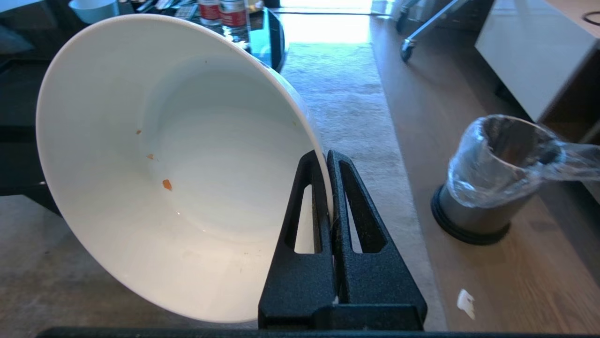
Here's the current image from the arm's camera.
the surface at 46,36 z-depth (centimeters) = 80
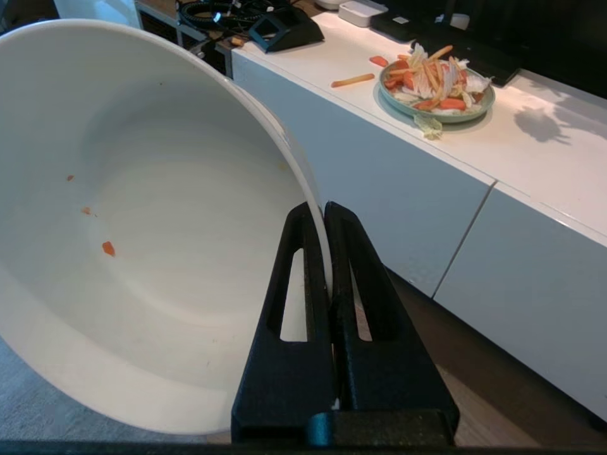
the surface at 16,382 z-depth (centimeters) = 75
